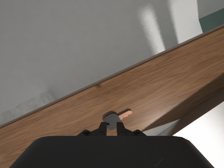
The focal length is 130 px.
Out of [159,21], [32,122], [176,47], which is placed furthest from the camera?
[159,21]

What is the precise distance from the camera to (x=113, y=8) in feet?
2.92

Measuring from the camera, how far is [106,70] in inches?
38.30

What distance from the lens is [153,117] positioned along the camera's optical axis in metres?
0.21

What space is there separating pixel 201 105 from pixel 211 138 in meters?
0.06

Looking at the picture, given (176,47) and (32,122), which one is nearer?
(176,47)

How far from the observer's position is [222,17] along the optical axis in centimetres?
71.8

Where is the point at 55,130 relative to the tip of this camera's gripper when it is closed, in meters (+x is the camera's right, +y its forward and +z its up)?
(-0.089, 0.057, -0.025)

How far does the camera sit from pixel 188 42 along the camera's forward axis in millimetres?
186

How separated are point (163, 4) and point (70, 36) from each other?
65.1 cm

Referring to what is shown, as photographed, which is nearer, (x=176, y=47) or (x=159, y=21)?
(x=176, y=47)

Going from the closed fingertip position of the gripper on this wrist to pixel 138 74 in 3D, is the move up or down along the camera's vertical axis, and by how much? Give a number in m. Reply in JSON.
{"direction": "up", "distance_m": 0.063}

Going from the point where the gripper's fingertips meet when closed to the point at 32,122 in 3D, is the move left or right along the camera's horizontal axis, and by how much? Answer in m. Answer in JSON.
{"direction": "left", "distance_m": 0.124}

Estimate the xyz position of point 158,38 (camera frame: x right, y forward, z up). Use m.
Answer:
(0.318, 0.925, 0.311)

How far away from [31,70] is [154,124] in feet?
3.36

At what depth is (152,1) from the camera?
0.88 metres

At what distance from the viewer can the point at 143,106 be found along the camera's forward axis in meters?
0.20

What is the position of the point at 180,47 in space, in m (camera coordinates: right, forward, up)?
(0.094, 0.186, 0.050)

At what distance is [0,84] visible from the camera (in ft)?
3.29

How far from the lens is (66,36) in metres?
0.93

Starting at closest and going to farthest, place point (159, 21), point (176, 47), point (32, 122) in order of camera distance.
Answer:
1. point (176, 47)
2. point (32, 122)
3. point (159, 21)

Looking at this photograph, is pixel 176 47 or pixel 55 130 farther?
pixel 55 130

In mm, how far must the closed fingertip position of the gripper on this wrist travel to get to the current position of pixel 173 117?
107

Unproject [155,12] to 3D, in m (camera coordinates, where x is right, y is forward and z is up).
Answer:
(0.291, 0.892, 0.476)

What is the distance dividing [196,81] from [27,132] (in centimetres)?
27.1

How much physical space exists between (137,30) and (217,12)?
0.44 meters
